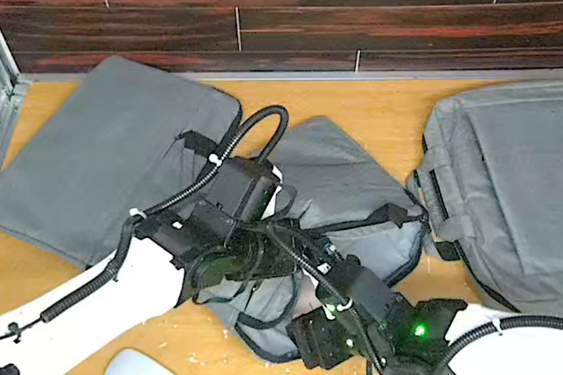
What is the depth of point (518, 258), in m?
0.905
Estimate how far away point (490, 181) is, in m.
0.991
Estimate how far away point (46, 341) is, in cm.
47.2
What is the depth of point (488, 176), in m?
0.996
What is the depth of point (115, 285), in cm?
53.3
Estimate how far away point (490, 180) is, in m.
0.992
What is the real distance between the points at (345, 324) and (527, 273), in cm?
35.0
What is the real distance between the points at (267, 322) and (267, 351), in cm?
4.3
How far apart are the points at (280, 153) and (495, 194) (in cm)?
33.8
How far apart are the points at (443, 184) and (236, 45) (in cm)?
45.4
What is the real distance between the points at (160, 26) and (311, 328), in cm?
60.2
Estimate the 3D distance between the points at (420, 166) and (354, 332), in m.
0.458
